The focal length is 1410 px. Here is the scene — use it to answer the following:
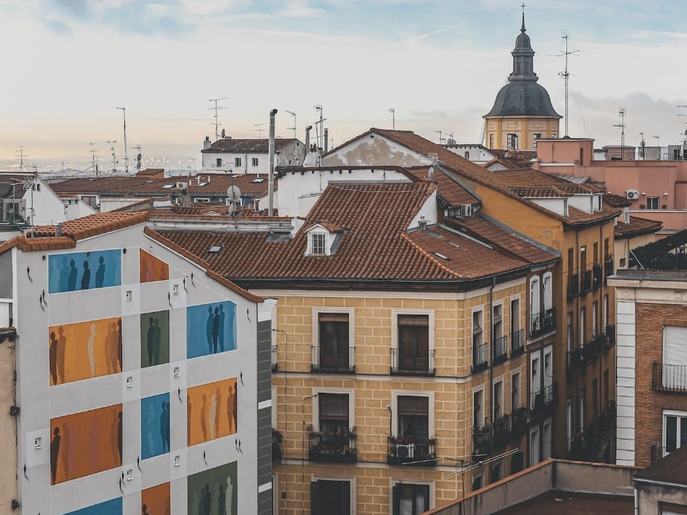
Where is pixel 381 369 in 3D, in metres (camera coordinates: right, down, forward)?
(1.10, 3.28, 41.19)

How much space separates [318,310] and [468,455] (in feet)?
20.0

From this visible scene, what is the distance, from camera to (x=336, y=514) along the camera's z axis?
41750mm

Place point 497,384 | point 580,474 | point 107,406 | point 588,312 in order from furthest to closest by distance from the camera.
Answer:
point 588,312 → point 497,384 → point 580,474 → point 107,406

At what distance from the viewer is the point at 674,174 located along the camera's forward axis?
76.8 meters

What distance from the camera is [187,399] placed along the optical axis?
33.0 meters

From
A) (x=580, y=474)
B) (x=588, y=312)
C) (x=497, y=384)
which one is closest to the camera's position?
(x=580, y=474)

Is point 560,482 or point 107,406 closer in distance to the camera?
point 107,406

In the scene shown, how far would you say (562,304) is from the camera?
50.4 m

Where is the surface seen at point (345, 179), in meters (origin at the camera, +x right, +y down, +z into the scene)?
(0.06, -2.66, 47.91)

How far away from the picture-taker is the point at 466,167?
180 feet

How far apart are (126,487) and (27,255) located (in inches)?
233

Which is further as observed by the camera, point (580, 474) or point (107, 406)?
point (580, 474)

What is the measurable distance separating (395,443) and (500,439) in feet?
12.7

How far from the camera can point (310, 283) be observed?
41250mm

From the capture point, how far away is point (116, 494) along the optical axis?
101ft

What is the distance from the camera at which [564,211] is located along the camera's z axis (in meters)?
51.4

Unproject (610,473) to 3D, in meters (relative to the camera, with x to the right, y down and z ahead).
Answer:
(6.78, 5.49, 35.75)

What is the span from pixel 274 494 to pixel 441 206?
11.3 m

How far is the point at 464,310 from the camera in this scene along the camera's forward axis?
1598 inches

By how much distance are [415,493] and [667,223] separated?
118ft

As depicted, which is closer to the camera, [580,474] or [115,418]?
[115,418]

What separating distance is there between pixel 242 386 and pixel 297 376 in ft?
22.7
